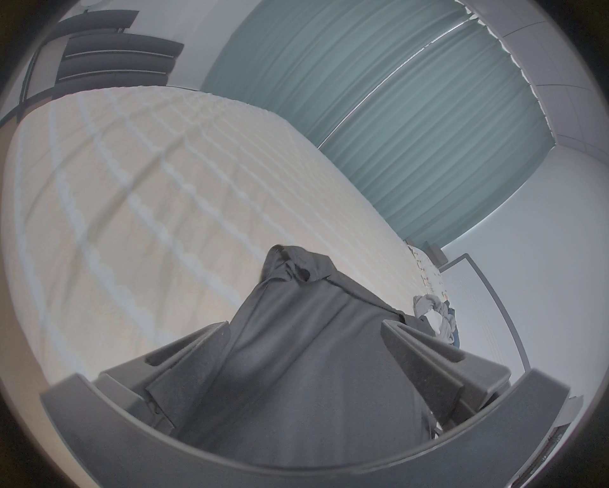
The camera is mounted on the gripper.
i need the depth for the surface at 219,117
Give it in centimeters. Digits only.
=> 37.9
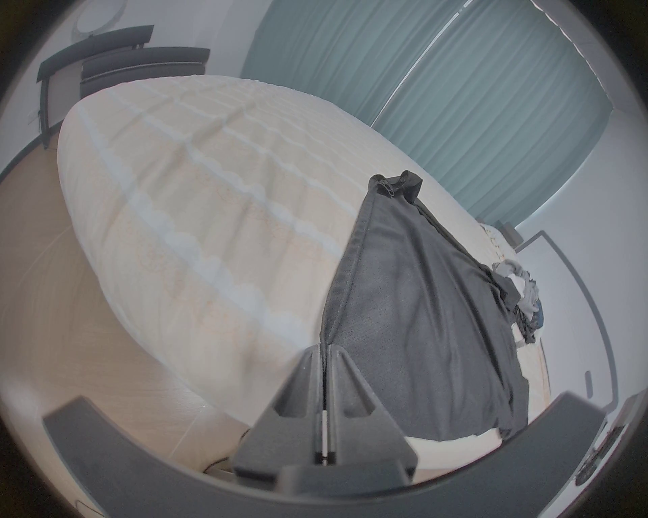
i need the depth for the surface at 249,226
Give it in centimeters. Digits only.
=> 11.9
